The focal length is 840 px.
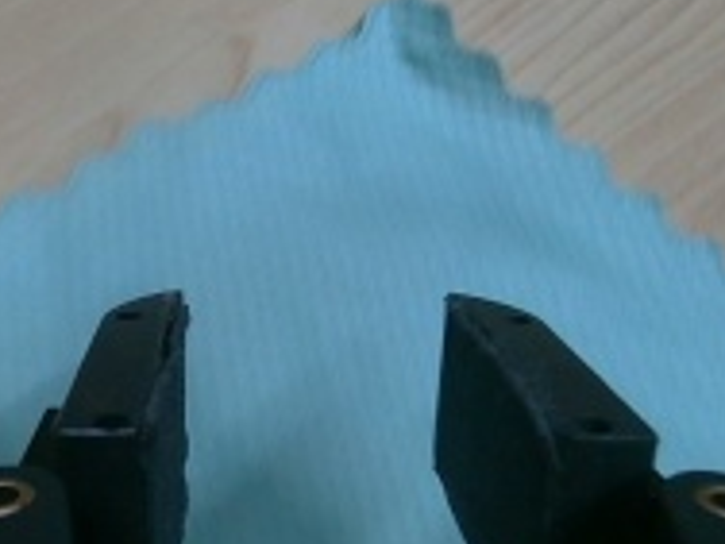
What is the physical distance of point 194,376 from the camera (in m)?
0.14

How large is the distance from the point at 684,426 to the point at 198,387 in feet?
0.26

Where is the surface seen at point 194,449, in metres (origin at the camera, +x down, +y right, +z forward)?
(0.028, -0.027, 0.129)

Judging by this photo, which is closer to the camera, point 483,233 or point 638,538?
point 638,538

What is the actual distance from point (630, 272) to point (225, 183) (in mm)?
76

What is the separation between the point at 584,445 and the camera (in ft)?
0.24

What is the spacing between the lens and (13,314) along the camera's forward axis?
0.14 m

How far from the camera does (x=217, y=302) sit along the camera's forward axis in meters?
0.14

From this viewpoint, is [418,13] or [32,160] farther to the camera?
[418,13]

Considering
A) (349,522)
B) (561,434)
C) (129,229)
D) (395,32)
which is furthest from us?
(395,32)

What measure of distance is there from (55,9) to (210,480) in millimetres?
110

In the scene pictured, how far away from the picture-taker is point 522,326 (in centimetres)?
9.6

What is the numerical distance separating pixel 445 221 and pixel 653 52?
0.226 ft

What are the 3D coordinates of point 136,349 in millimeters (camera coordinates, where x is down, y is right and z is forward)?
(8, -24, 86)

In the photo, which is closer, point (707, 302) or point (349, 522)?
point (349, 522)

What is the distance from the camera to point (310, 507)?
128 millimetres

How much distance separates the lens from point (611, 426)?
0.08 meters

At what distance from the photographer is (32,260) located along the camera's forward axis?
142mm

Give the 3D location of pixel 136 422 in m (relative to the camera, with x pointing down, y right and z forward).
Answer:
(0.013, -0.020, 0.072)

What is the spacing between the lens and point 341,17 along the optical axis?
7.36 inches

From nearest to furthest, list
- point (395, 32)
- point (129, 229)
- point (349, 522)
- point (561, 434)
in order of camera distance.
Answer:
point (561, 434), point (349, 522), point (129, 229), point (395, 32)

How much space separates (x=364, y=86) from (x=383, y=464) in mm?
81

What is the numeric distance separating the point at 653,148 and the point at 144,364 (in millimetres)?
130
